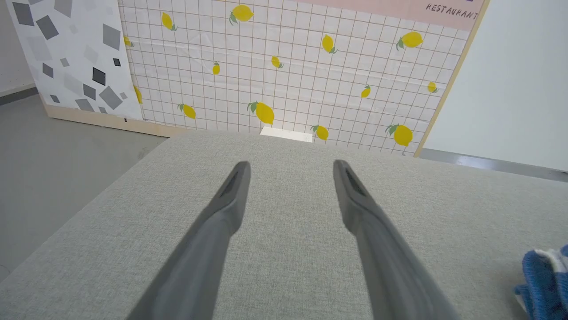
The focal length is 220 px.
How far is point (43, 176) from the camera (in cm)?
76.8
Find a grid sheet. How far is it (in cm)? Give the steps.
Location: (310, 90)
Opposite edges: (127, 50), (444, 89)
Span in the image = sqrt((444 - 127)**2 + (89 - 50)**2) = 319 px
Real span ~ 122.2 cm
Distance from the camera = focal length * real span / span in the image = 220 * 122.2 / 319 = 84.3 cm
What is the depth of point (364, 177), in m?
0.333
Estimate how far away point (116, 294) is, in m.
0.175
